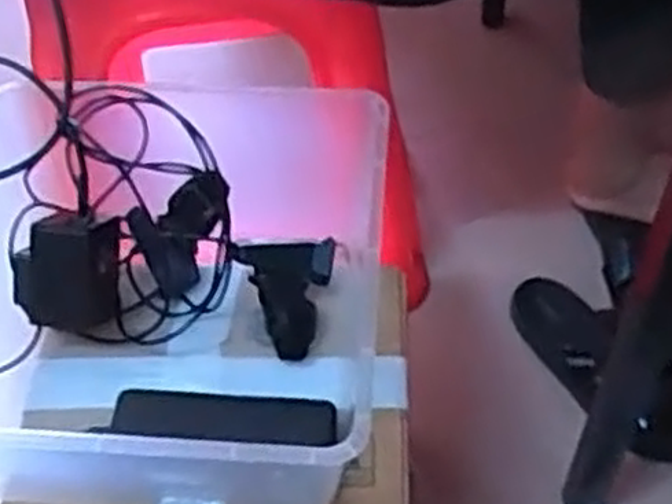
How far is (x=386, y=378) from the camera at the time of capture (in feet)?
2.417

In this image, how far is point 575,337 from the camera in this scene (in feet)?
3.510

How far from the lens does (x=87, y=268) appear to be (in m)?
0.728

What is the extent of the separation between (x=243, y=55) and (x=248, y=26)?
0.085 ft

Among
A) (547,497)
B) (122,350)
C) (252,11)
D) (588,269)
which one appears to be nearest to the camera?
(122,350)

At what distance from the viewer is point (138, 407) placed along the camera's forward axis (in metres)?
0.707

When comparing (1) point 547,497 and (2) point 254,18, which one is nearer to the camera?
(2) point 254,18

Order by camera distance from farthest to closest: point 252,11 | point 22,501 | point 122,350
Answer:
1. point 252,11
2. point 122,350
3. point 22,501

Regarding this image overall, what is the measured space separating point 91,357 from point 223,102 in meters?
0.219

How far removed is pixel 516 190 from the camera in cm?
142.6

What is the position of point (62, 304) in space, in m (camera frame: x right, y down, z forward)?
(-0.202, 0.039, 0.731)

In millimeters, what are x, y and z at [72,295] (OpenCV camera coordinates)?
(-195, 32, 731)

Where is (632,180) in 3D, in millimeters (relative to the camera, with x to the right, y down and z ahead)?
(337, -81, 1132)

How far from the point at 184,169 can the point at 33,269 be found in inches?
5.62

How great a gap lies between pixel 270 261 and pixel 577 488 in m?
0.421

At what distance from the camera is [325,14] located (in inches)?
33.20

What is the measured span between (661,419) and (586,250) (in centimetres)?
23.2

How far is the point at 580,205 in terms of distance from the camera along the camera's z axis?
1.163 metres

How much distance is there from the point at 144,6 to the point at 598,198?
0.587 metres

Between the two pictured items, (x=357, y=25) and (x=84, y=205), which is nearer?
(x=84, y=205)

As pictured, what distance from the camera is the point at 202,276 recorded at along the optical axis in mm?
822

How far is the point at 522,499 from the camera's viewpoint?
1.002 metres

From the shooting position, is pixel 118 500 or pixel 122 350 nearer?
pixel 118 500
